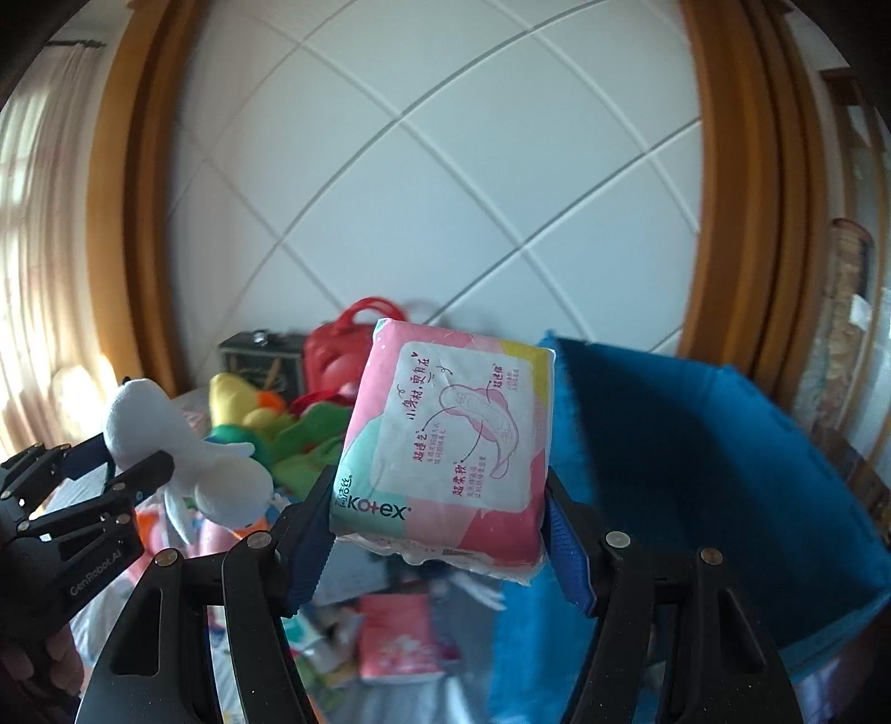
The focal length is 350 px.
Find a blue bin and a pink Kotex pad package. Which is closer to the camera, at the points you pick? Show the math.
Blue bin: at (685, 458), depth ≈ 56.6 cm
Pink Kotex pad package: at (444, 461), depth ≈ 10.9 cm
Comparison: 10.9 < 56.6
Answer: pink Kotex pad package
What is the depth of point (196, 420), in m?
0.68
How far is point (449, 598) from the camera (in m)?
0.41
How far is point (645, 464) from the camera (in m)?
0.59
